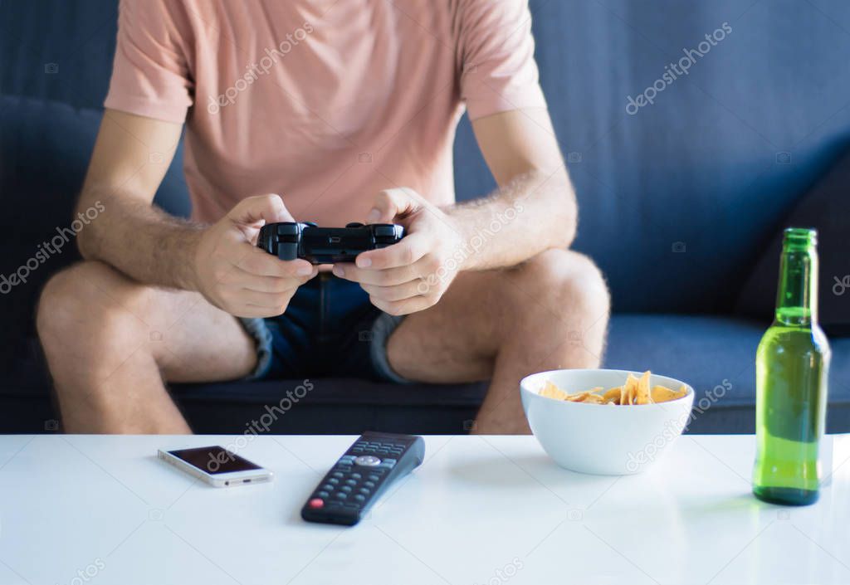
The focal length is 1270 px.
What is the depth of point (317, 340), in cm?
187.9
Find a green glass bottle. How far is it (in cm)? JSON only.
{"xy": [793, 381], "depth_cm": 109.8}
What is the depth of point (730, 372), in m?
1.820
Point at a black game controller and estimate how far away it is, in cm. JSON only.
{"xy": [324, 240], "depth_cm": 125.6}
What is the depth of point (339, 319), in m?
1.874
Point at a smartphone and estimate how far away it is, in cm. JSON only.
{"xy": [215, 465], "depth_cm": 116.2}
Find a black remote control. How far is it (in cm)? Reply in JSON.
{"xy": [363, 477], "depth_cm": 110.5}
